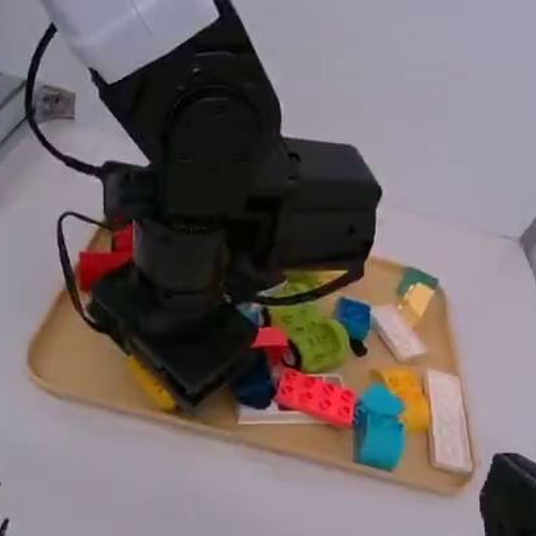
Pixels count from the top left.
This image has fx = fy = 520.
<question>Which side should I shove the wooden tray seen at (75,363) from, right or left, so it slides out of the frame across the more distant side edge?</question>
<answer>left</answer>
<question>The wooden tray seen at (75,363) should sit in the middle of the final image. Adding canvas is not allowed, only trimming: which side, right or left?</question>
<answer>right</answer>
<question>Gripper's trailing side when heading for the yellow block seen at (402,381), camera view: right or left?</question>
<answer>left</answer>
